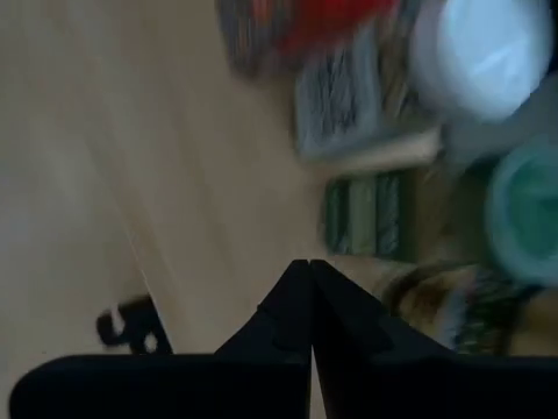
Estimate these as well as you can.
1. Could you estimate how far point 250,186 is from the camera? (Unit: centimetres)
Around 19.5 centimetres.
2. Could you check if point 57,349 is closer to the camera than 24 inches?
Yes.
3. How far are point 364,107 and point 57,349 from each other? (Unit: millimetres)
Around 285 millimetres.
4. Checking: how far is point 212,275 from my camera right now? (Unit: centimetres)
Around 18.5 centimetres.
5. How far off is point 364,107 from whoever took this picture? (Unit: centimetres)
Around 14.8 centimetres.
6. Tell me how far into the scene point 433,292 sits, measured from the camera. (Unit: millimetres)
Around 187 millimetres.
